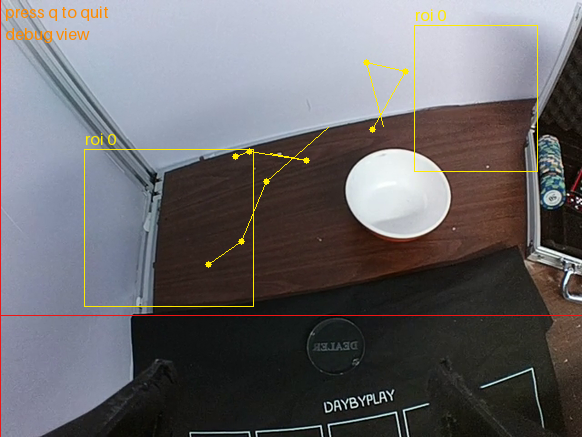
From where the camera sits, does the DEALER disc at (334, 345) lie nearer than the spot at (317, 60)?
Yes.
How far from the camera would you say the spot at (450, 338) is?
27.8 centimeters.
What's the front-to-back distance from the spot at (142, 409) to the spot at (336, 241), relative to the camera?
29.5 centimeters.
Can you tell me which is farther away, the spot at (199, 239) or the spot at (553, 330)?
The spot at (199, 239).
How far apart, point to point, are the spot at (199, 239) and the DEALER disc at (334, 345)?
22.7 centimeters.
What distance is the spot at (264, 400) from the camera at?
28.7 centimeters.
